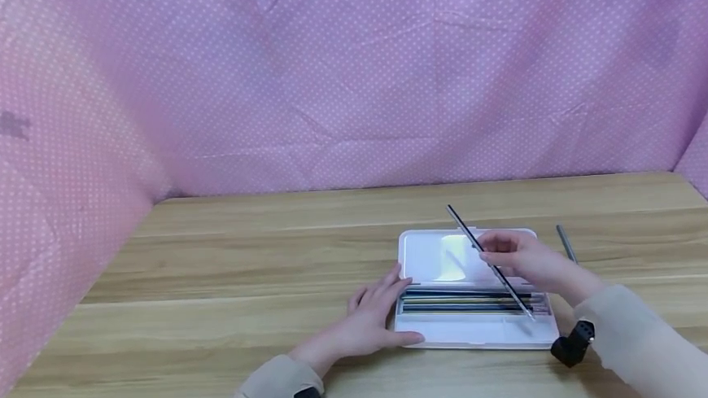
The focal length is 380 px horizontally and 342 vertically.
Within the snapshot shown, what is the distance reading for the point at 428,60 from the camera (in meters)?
0.561

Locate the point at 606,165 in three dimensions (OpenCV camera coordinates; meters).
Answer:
(0.472, -0.070, 0.646)

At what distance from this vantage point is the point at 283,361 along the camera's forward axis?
40.7 centimetres

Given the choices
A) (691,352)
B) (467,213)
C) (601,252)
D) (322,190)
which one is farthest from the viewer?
(322,190)

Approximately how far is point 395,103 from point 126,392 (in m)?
0.552

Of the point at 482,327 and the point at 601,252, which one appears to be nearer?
the point at 482,327

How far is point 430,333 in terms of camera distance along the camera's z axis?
1.504 ft

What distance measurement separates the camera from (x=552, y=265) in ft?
1.252

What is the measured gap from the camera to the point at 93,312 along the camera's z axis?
605mm

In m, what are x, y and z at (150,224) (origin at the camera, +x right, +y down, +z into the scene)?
(-0.357, 0.050, 0.739)

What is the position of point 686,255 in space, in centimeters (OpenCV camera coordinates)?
(48.2, 9.4, 48.7)

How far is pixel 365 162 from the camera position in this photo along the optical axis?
0.699 m

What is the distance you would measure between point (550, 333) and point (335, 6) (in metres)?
0.582

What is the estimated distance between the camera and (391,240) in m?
0.613

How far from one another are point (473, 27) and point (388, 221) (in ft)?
1.177

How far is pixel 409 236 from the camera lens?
0.557 meters

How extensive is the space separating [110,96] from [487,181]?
670 millimetres

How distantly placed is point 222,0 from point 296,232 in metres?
0.403

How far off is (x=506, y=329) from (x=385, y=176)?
1.199 feet

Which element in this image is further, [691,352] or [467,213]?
[467,213]

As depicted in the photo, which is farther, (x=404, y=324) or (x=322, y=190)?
(x=322, y=190)

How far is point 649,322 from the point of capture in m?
0.312

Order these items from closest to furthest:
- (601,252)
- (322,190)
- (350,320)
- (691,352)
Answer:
(691,352), (350,320), (601,252), (322,190)
